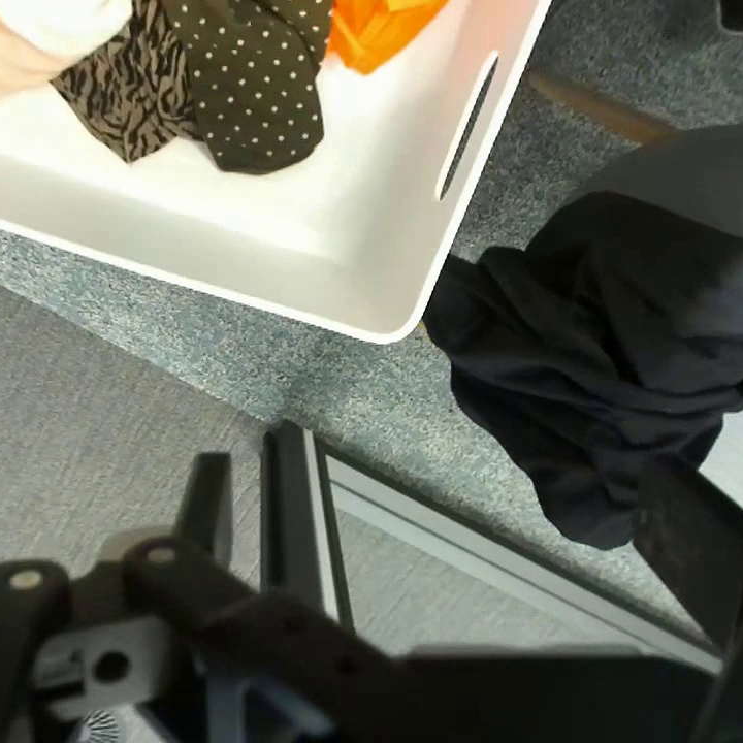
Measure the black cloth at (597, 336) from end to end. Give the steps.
Real size ≈ 21.5 cm
Endpoints: (498, 441), (703, 225)
Size in the image = √((703 - 498)² + (441 - 225)²) = 298 px
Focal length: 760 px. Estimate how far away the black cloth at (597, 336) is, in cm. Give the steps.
Depth = focal length × real size / size in the image = 760 × 21.5 / 298 = 54.8 cm
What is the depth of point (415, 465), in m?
1.479
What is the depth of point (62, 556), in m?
1.536
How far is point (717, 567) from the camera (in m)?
0.132
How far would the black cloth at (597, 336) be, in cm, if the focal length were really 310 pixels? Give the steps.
Depth = focal length × real size / size in the image = 310 × 21.5 / 298 = 22.4 cm
